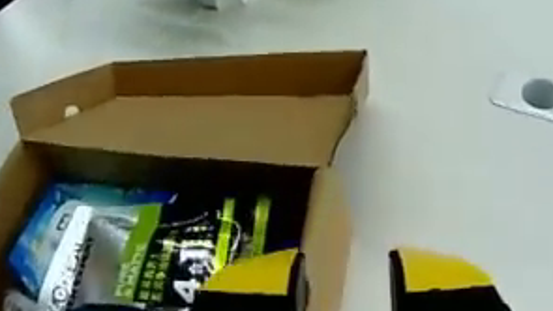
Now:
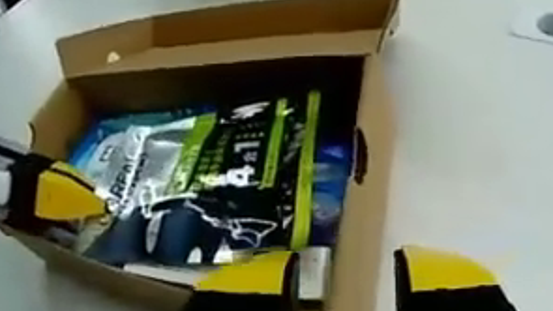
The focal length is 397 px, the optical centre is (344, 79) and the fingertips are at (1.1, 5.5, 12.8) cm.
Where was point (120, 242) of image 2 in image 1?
out of view
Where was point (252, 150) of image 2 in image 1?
[198, 262]
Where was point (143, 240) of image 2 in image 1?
out of view
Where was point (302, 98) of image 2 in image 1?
[251, 206]
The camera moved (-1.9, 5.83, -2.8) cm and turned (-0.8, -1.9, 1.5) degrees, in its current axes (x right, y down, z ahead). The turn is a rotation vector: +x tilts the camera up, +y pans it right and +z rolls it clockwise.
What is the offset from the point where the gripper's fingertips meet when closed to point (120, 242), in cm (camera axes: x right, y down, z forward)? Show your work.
Match in image 1: out of view, so can't triangulate
Estimated depth ≈ 18.3 cm
Right of the camera ≈ -12.6 cm
Down from the camera ≈ 9.2 cm
From the fingertips = (right, down, depth) - fingertips = (-12.6, 9.2, 18.3) - (1.1, 5.5, 12.8) = (-13.7, 3.7, 5.5) cm
Between the fingers? no
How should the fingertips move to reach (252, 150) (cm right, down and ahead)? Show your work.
Match in image 1: (198, 262)
Lens distortion: too large to triangulate
Estimated depth ≈ 22.2 cm
Right of the camera ≈ -5.3 cm
Down from the camera ≈ 4.1 cm
From the fingertips = (right, down, depth) - fingertips = (-5.3, 4.1, 22.2) - (1.1, 5.5, 12.8) = (-6.4, -1.4, 9.4) cm
Between the fingers? no
